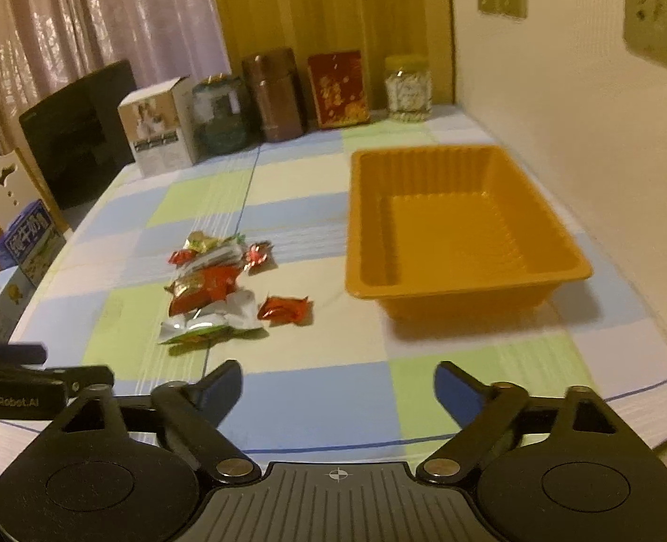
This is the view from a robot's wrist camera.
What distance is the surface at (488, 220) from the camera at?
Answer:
40.9 centimetres
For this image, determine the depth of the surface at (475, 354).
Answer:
28.1 centimetres
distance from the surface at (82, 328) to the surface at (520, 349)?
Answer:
50.1 centimetres
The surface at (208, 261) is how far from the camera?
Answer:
40.0 centimetres
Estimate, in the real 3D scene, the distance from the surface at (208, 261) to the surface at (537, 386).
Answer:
36.6 centimetres
